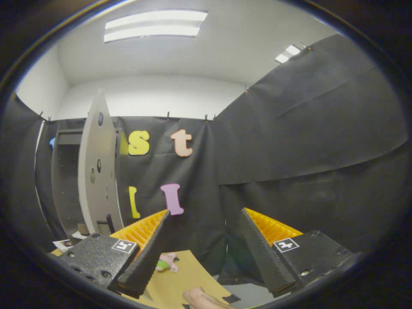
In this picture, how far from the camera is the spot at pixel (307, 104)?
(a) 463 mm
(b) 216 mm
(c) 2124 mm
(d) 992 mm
a
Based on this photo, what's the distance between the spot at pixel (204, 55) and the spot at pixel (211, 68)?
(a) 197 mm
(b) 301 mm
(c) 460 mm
b
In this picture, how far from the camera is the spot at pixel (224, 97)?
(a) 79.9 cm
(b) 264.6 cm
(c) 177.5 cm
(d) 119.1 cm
c
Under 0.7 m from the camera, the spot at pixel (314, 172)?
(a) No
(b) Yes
b
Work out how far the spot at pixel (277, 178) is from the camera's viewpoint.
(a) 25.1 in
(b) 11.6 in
a
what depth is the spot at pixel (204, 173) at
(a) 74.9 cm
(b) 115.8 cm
b
